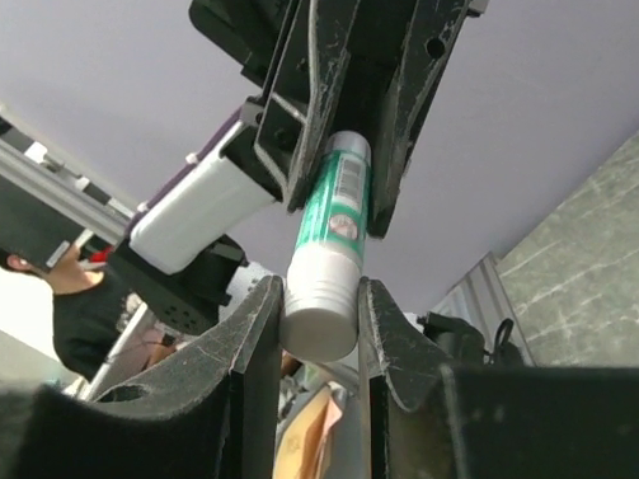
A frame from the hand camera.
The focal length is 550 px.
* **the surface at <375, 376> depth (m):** 0.082
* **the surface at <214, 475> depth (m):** 0.071
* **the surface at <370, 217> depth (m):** 0.178
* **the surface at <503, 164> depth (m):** 0.750
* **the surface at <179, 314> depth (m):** 0.535
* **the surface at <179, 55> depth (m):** 0.752
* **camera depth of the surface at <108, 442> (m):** 0.047
